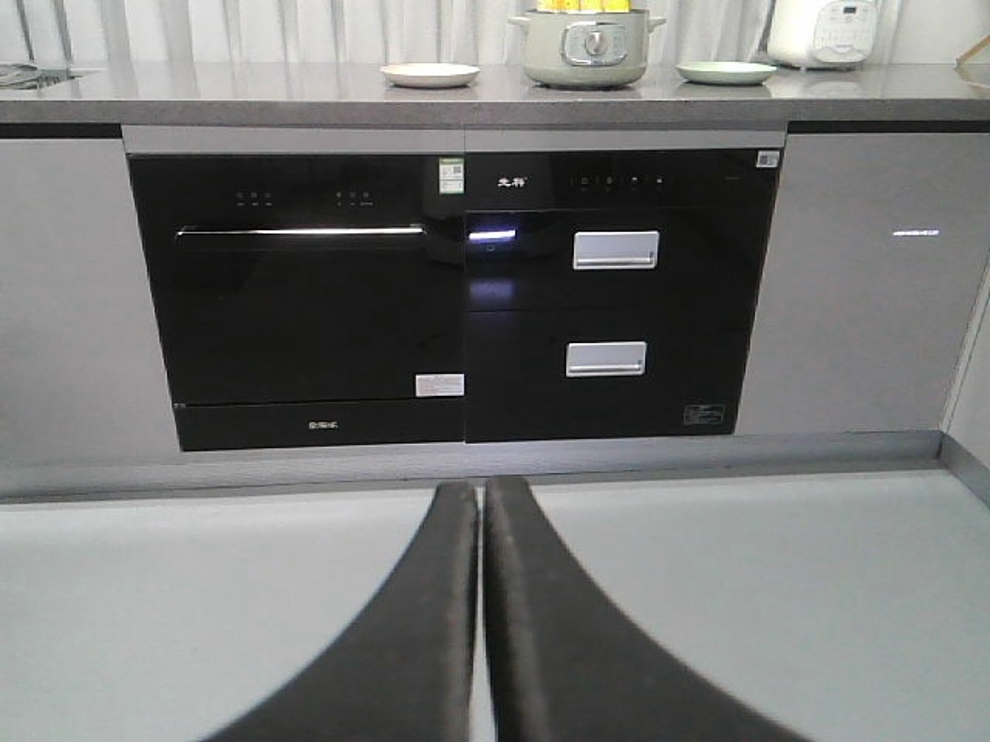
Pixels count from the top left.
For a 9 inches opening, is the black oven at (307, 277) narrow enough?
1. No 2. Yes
1. No
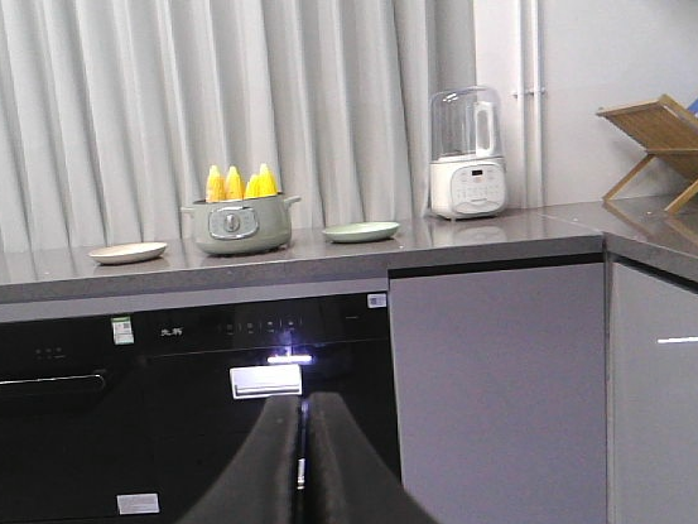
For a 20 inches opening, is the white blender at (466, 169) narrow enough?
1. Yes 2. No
1. Yes
